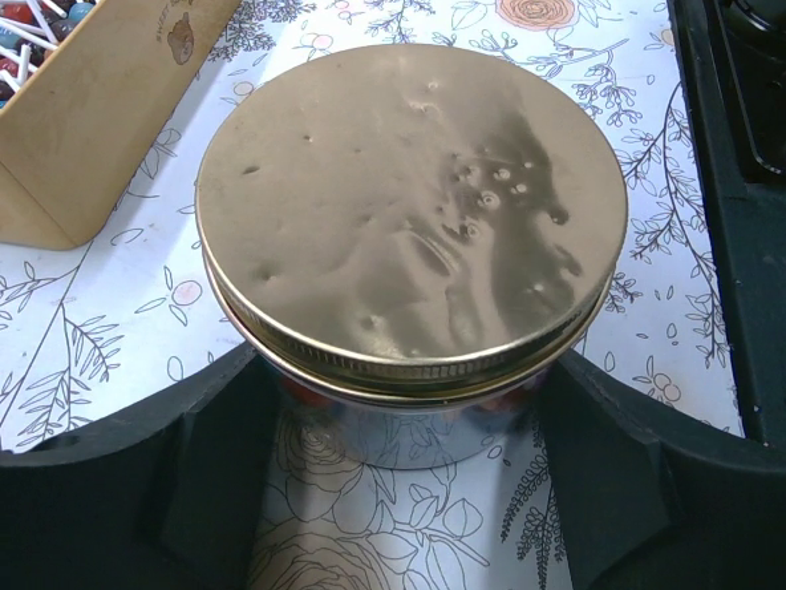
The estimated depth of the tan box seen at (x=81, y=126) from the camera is 16.0cm.
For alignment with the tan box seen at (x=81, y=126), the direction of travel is left.
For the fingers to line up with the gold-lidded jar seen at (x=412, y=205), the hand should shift 0.1cm right.
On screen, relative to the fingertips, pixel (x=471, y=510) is lower.
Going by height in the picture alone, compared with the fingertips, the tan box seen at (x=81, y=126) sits higher.
